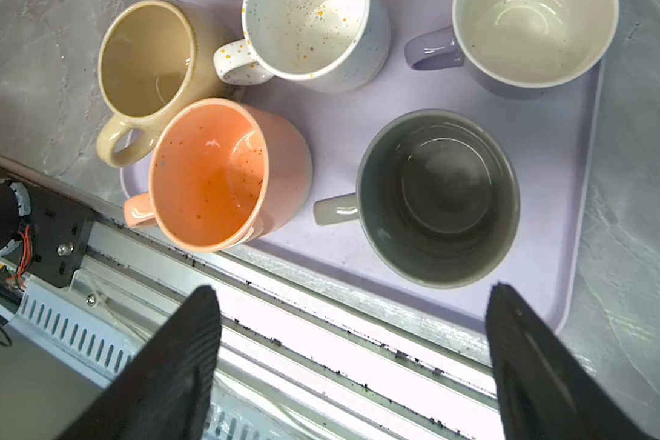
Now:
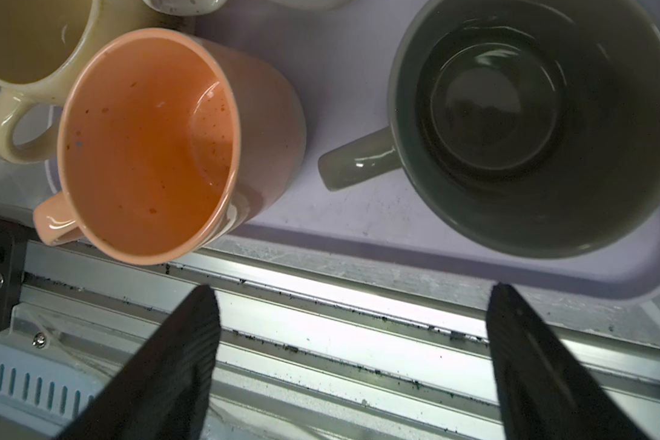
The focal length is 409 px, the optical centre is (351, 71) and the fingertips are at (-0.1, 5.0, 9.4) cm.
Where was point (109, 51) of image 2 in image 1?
[193, 108]
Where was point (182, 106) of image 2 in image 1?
[227, 145]
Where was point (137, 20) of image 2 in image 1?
[211, 85]
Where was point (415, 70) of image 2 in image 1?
[378, 160]
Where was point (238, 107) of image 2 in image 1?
[269, 159]
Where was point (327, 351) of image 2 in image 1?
[302, 349]
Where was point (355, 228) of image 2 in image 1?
[336, 257]
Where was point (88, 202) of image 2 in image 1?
[162, 203]
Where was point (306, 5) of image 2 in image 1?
[324, 90]
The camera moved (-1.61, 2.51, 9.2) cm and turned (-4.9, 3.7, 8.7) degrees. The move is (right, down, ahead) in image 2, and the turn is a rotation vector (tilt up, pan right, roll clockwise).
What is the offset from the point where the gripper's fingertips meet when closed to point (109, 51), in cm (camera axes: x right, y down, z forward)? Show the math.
Match in image 1: (193, 108)
Lens distortion: small
Without the rotation = (193, 108) rotated by (4.9, -3.7, -8.7) degrees = (168, 100)
Shift in x = 168 - 109 = 59 px
Pixels from centre = 168 - 351 = -183 px
Depth = (focal length * move right - pixels from centre * move ahead) / shift = (409 * (-1.61) - (-183) * 9.2) / 59 = (-658.49 - (-1683.6)) / 59 = 1025.11 / 59 = 17.4 cm
Right of the camera = (x - centre x) * depth / focal length = (109 - 351) * 17.4 / 409 = -10.3 cm
Down from the camera = (y - centre y) * depth / focal length = (51 - 71) * 17.4 / 409 = -0.9 cm
From the fingertips = (right, down, depth) - fingertips = (-10.3, -0.9, 17.4) - (-0.1, 5.0, 9.4) = (-10.2, -5.9, 8.0) cm
Between the fingers? no
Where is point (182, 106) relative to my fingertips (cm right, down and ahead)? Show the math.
Match in image 1: (227, 145)
Lens distortion: small
Without the rotation = (227, 145) rotated by (4.9, -3.7, -8.7) degrees = (210, 131)
Shift in x = 210 - 182 = 28 px
Pixels from centre = 210 - 351 = -141 px
Depth = (focal length * move right - pixels from centre * move ahead) / shift = (409 * (-1.61) - (-141) * 9.2) / 28 = (-658.49 - (-1297.2)) / 28 = 638.71 / 28 = 22.8 cm
Right of the camera ~ -9.5 cm
Down from the camera ~ 1.8 cm
From the fingertips = (right, down, depth) - fingertips = (-9.5, 1.8, 22.8) - (-0.1, 5.0, 9.4) = (-9.4, -3.2, 13.4) cm
Between the fingers? no
